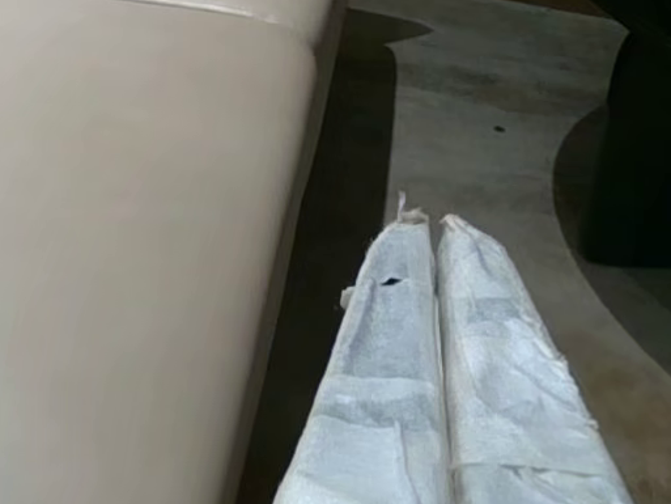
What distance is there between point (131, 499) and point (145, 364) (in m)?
0.08

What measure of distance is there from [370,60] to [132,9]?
0.98m

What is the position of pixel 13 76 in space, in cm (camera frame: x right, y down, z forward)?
(-22.6, -12.2, 60.3)

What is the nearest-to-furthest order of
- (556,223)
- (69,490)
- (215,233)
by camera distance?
(69,490)
(215,233)
(556,223)

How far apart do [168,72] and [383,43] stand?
113.2cm

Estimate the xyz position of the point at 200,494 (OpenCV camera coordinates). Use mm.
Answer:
(-58, 104, 360)

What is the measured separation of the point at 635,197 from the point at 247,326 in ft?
2.81

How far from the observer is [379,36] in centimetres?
173.2

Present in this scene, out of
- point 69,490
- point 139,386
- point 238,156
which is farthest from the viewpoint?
point 238,156

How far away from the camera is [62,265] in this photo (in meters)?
0.46

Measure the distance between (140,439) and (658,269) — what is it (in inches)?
40.77

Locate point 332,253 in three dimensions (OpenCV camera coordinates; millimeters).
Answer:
(-4, 4, 1181)

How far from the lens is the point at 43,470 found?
1.163ft

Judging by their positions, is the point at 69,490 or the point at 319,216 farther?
the point at 319,216

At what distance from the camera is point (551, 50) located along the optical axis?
5.818 ft

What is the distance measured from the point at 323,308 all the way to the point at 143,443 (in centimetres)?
72.1

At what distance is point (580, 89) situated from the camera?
5.441 ft

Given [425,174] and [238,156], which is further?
[425,174]

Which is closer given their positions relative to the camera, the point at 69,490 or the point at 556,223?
the point at 69,490

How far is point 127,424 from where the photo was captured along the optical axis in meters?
0.38

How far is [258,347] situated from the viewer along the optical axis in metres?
0.45

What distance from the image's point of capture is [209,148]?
22.36 inches

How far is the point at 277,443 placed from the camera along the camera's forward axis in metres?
0.91
